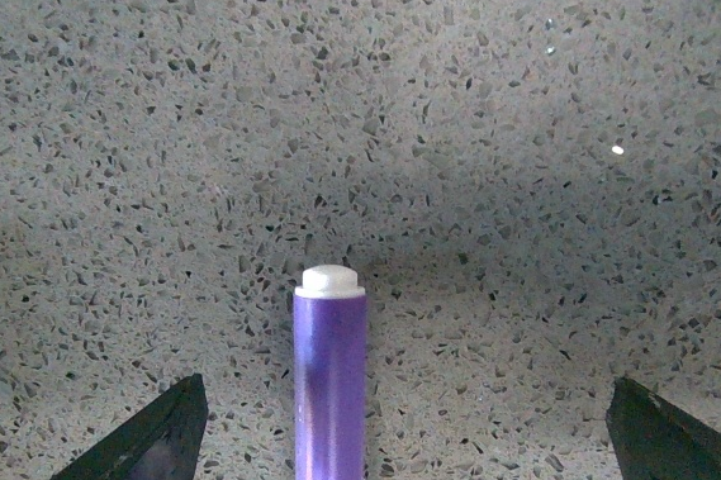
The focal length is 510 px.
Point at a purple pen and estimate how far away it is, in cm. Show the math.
Position in the image: (330, 322)
Endpoints: (295, 426), (364, 426)
Size in the image = 364 - 295 = 69 px
Physical size ≈ 1.5 cm
Distance = focal length * physical size / size in the image = 510 * 1.5 / 69 = 11.1 cm
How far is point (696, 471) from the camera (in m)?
0.077
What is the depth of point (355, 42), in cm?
11.0
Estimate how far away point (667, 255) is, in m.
0.110
